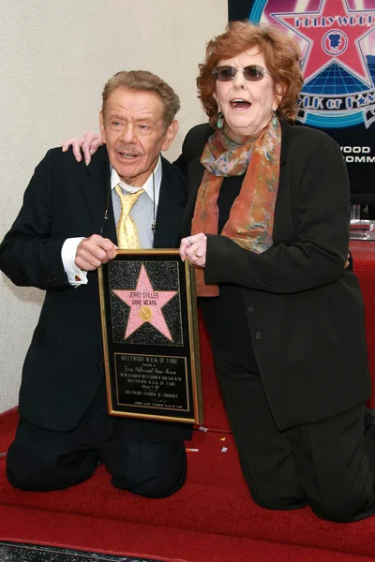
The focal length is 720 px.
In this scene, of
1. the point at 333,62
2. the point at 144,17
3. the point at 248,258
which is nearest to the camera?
the point at 248,258

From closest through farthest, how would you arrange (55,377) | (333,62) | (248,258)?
(248,258) < (55,377) < (333,62)

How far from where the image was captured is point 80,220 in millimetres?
2109

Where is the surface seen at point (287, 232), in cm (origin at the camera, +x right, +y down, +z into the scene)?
(26, -13, 188)

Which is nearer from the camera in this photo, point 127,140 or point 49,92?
point 127,140

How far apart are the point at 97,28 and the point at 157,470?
2053mm

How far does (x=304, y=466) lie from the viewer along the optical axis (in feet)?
6.63

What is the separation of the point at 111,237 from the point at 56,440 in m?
0.65

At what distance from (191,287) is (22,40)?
1.45 m

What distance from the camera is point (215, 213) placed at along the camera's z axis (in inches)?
76.4

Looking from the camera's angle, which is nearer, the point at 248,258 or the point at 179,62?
the point at 248,258

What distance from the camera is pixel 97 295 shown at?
2.15 meters

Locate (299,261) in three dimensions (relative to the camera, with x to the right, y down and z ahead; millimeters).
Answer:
(280, -48, 1806)

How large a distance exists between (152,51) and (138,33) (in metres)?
0.16

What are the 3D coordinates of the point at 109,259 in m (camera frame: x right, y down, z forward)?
(-0.21, -0.06, 1.98)

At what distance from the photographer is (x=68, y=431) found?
85.3 inches

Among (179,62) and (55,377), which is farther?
(179,62)

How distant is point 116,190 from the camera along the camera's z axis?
2.13m

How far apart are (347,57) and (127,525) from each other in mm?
1874

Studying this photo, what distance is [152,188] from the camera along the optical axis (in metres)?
2.14

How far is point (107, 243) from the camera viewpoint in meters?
1.95

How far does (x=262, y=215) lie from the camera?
1.86m

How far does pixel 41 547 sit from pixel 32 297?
3.97 feet
